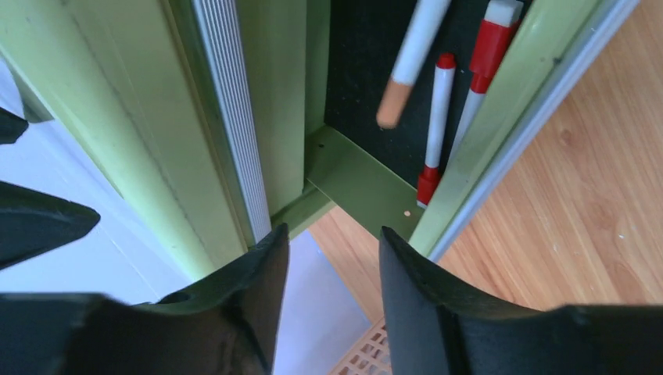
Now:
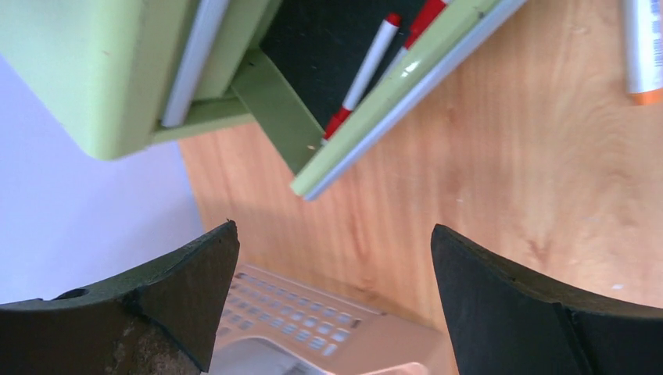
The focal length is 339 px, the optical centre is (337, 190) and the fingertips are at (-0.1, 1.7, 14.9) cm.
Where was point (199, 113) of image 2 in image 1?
[290, 219]
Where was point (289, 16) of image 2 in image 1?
[339, 87]
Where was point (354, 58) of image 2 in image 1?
[419, 110]
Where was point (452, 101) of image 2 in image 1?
[563, 122]
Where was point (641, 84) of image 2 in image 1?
out of view
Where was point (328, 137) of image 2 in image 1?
[423, 198]
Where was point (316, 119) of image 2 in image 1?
[404, 180]
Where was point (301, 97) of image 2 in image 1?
[381, 161]
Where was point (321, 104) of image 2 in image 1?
[403, 163]
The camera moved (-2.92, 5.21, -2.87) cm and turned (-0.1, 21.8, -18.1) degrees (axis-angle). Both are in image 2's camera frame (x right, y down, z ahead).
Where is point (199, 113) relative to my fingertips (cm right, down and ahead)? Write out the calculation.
In image 1: (290, 219)
Lens distortion: small
Without the rotation = (290, 219) rotated by (0.1, -21.8, 18.1) degrees = (138, 182)
Shift in y = 182 - 113 = 69 px
Pixels from centre = 182 - 190 = -8 px
Depth = (focal length · move down - pixels from centre · move ahead) / shift = (339 · 5.21 - (-8) · (-2.87)) / 69 = (1766.19 - 22.96) / 69 = 1743.23 / 69 = 25.3 cm
Right of the camera = (x - centre x) · depth / focal length = (199 - 337) · 25.3 / 339 = -10.3 cm
Down from the camera = (y - centre y) · depth / focal length = (113 - 190) · 25.3 / 339 = -5.7 cm
Offset = (right, down, depth) - fingertips = (-10.3, -5.7, 25.3) - (-0.1, 1.7, 14.9) = (-10.2, -7.4, 10.4) cm
Would the fingertips close on that exact spot? no
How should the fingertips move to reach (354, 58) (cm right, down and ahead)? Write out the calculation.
In image 1: (419, 110)
Lens distortion: small
Without the rotation = (419, 110) rotated by (0.1, -21.8, 18.1) degrees = (311, 120)
Shift in y = 120 - 58 = 62 px
Pixels from centre = 120 - 190 = -70 px
Depth = (focal length · move down - pixels from centre · move ahead) / shift = (339 · 5.21 - (-70) · (-2.87)) / 62 = (1766.19 - 200.9) / 62 = 1565.29 / 62 = 25.2 cm
Right of the camera ≈ 1.3 cm
Down from the camera ≈ -10.0 cm
Offset = (right, down, depth) - fingertips = (1.3, -10.0, 25.2) - (-0.1, 1.7, 14.9) = (1.4, -11.7, 10.3) cm
Would the fingertips close on that exact spot? no
